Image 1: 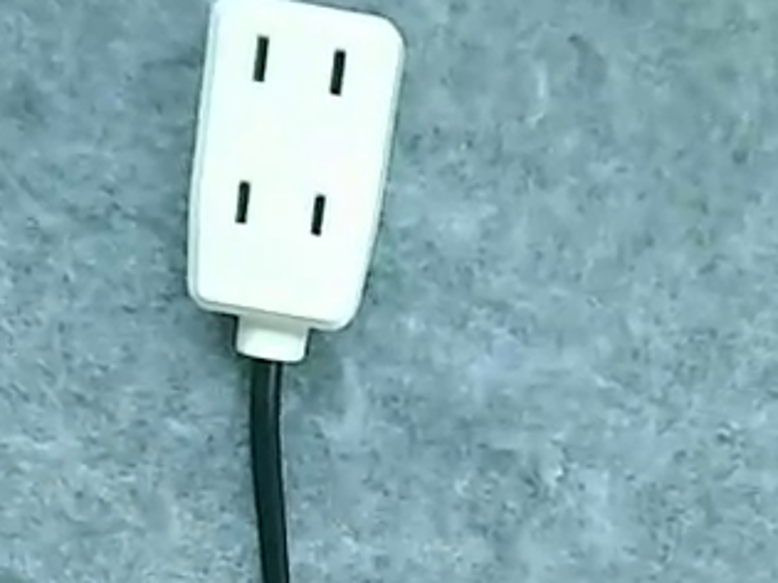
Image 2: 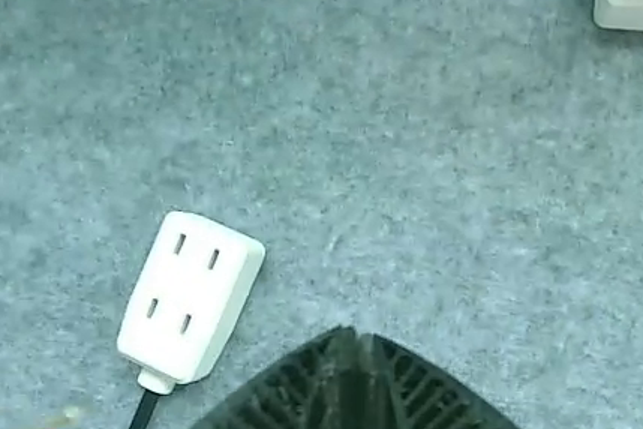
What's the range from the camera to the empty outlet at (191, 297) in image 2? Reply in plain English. Close to 20.8 cm.
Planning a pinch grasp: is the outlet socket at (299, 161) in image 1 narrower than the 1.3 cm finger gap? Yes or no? No
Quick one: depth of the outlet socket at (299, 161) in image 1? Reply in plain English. I'd estimate 17.7 cm.
